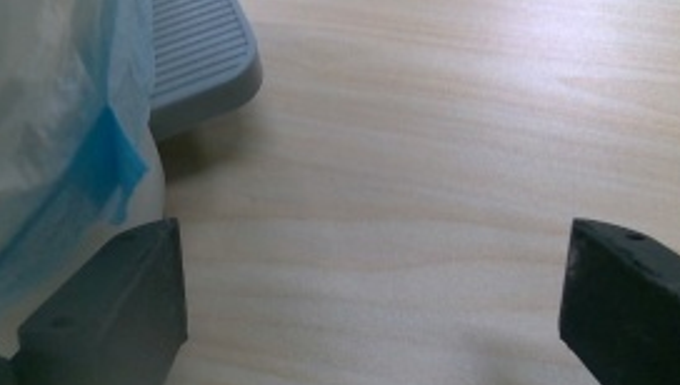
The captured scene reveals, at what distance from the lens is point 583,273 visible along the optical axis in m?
0.09

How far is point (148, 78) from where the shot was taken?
11.4 centimetres

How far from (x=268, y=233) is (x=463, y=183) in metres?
0.05

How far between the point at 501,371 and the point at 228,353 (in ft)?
0.20

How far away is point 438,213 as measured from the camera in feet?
0.47

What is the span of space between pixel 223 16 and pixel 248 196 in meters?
0.05

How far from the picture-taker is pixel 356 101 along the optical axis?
6.50 inches

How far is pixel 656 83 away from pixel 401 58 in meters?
0.08

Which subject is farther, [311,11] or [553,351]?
[311,11]

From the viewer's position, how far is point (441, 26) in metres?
0.18

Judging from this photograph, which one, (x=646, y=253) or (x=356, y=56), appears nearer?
(x=646, y=253)

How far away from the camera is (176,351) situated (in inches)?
4.31

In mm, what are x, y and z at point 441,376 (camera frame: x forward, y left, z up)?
(120, -22, -41)

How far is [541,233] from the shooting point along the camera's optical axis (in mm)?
140

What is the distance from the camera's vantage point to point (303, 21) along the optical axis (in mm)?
185

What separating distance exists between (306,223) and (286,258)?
1.1cm

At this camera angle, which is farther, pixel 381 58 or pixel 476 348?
pixel 381 58

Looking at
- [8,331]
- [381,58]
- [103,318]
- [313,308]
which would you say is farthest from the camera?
[381,58]

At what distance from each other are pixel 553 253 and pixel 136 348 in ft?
0.34

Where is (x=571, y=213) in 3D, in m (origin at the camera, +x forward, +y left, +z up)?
(0.143, -0.060, -0.006)

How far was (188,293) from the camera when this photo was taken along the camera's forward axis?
0.13 m

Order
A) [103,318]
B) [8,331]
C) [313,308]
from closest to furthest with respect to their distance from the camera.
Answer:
1. [103,318]
2. [8,331]
3. [313,308]

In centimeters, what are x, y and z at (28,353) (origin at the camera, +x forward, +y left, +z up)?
(6.1, 3.6, -1.9)
